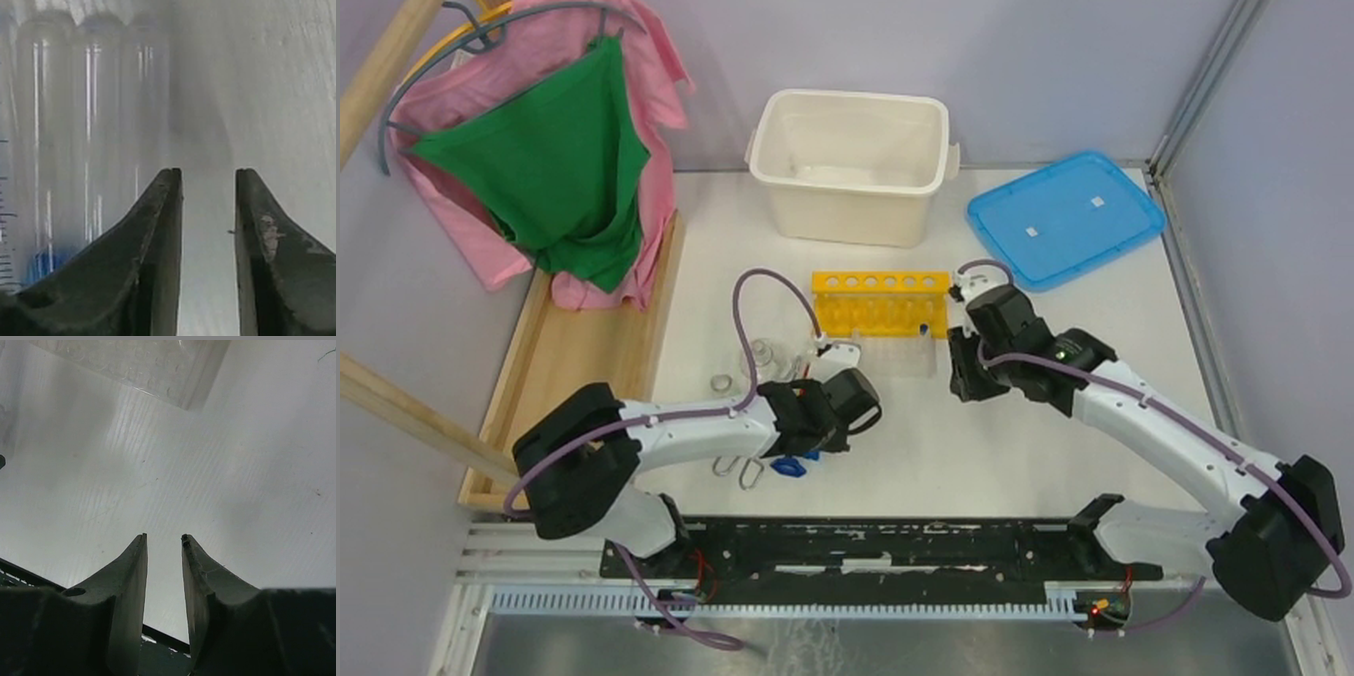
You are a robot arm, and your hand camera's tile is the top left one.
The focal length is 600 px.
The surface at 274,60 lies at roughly 15.0 cm from the camera.
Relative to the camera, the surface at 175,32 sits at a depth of 14.8 cm.
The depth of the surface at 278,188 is 16.4 cm.
